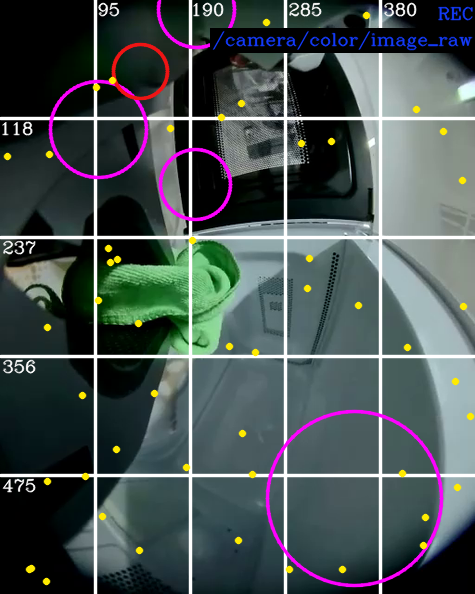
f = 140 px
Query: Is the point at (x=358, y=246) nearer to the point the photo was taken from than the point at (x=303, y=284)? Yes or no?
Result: Yes
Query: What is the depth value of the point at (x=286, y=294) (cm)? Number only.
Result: 22
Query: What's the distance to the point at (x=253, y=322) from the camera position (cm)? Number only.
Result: 30
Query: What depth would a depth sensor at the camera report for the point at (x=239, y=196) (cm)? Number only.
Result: 15
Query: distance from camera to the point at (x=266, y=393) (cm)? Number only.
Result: 26
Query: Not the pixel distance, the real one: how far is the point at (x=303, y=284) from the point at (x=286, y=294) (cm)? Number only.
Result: 4
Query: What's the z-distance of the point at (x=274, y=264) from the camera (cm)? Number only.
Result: 20
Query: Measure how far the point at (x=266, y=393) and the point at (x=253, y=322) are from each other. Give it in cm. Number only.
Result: 16
